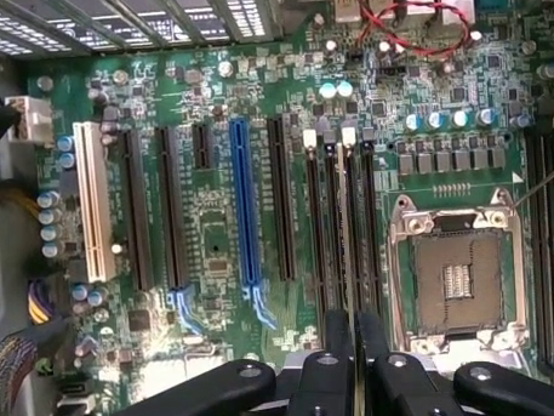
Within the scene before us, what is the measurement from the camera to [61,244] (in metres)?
0.279

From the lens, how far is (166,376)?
283 mm

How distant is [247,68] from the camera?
0.880 ft

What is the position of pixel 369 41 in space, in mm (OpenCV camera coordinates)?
(52, -93, 262)

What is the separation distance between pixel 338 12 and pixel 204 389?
0.209 m

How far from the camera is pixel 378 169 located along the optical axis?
267 millimetres

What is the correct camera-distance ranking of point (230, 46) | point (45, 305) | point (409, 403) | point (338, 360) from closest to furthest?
point (409, 403)
point (338, 360)
point (45, 305)
point (230, 46)

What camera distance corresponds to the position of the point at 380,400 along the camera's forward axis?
0.103m

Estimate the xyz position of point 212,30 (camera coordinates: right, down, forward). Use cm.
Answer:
(-3.3, -9.1, 24.4)

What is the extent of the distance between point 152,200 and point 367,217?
0.403ft

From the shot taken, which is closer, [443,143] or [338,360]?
[338,360]

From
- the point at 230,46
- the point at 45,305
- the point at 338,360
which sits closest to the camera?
the point at 338,360

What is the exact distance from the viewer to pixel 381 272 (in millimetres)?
269

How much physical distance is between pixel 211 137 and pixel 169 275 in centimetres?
8.1

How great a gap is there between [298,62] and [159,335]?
0.175 metres

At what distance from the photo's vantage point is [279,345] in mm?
280

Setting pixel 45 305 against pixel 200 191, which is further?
pixel 200 191

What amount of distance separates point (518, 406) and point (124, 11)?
0.206 metres

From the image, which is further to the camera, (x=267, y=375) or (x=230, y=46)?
(x=230, y=46)

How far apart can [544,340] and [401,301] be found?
87 millimetres

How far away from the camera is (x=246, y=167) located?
26.6cm

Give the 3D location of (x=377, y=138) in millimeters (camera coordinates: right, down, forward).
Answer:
(57, -39, 266)

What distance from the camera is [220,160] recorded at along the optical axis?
0.897 ft
